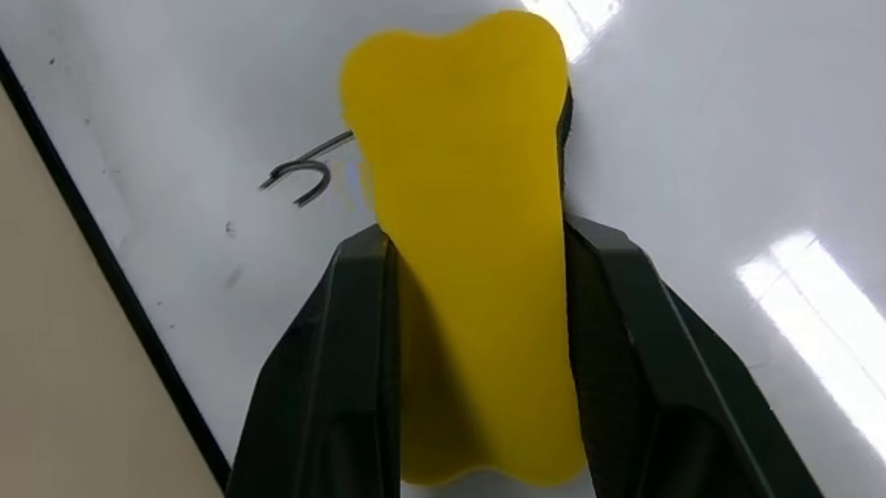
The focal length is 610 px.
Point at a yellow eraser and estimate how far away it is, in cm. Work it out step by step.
Position in the image: (463, 232)
Endpoints: (447, 34), (504, 473)
Span in the image = sqrt((504 - 447)^2 + (473 - 34)^2) = 443 px
True span: about 6.5 cm
Depth = focal length * true span / span in the image = 610 * 6.5 / 443 = 9.0 cm
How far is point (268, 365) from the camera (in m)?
0.068
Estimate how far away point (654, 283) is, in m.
0.074
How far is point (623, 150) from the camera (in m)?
0.109
